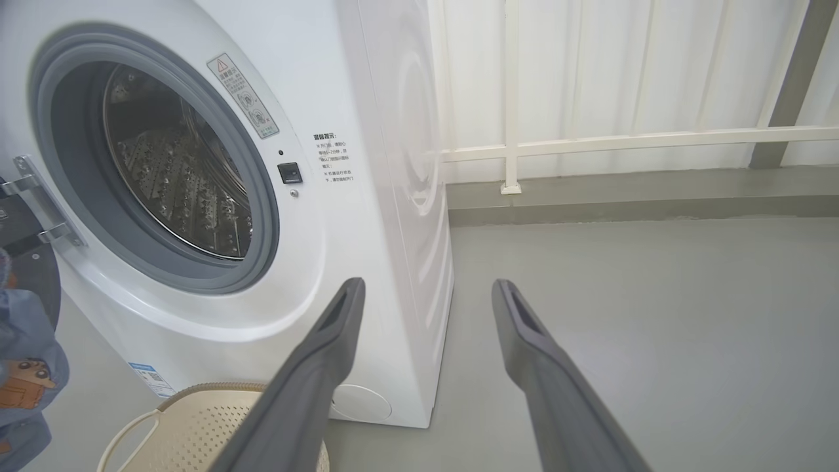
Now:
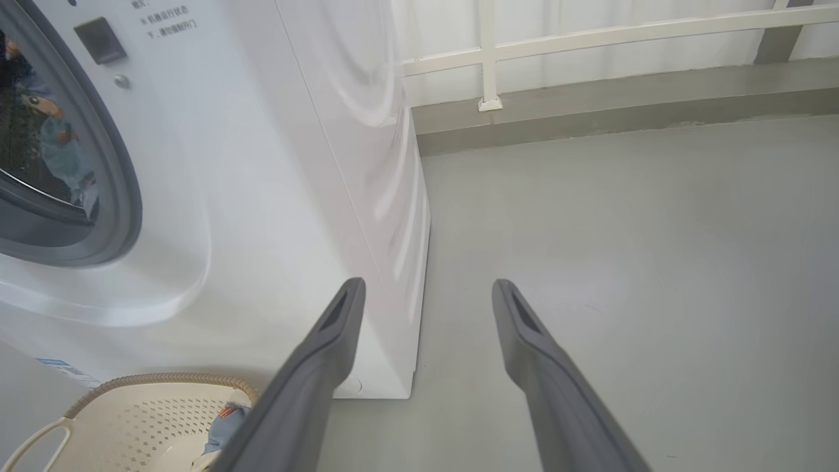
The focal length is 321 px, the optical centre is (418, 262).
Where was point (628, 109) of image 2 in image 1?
[631, 202]
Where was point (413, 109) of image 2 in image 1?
[447, 186]
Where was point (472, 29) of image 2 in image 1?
[500, 130]
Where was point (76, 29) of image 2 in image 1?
[278, 165]
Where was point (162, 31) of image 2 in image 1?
[333, 178]
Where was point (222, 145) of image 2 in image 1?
[346, 234]
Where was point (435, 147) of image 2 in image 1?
[462, 221]
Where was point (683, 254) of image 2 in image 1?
[670, 331]
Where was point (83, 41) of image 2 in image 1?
[280, 172]
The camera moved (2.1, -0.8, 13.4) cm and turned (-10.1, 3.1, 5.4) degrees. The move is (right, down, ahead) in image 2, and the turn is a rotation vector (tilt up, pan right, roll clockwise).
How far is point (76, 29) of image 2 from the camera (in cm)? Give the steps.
Same point in image 1: (278, 165)
Lens distortion: too large to triangulate
Depth ≈ 17.2 cm
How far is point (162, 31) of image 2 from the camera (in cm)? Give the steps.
Same point in image 1: (333, 178)
Lens distortion: too large to triangulate
Depth ≈ 15.6 cm
